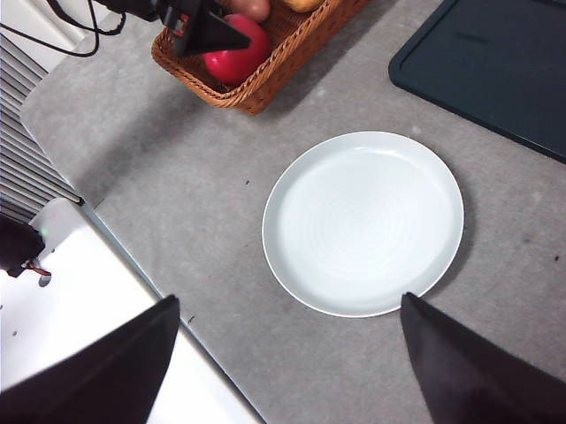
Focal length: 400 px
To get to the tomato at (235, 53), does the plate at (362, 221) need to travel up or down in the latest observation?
up
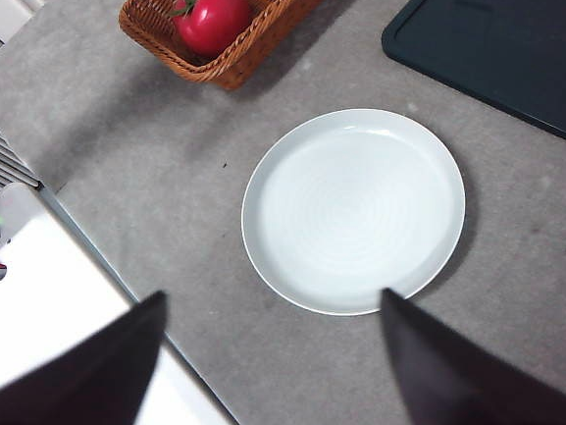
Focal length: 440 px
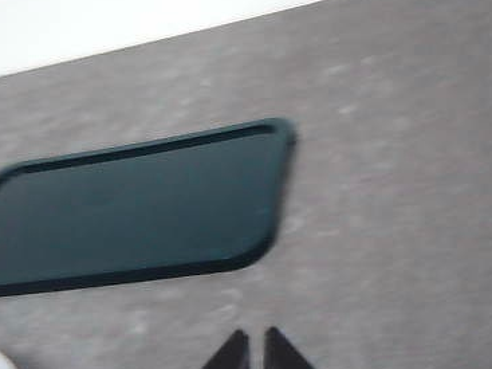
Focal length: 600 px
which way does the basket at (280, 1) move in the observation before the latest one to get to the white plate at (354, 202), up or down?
down
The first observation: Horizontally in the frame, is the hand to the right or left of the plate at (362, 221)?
left
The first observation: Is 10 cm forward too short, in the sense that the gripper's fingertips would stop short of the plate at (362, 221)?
yep
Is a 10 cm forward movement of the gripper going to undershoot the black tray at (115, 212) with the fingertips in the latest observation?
yep
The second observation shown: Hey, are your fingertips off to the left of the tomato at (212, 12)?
nope
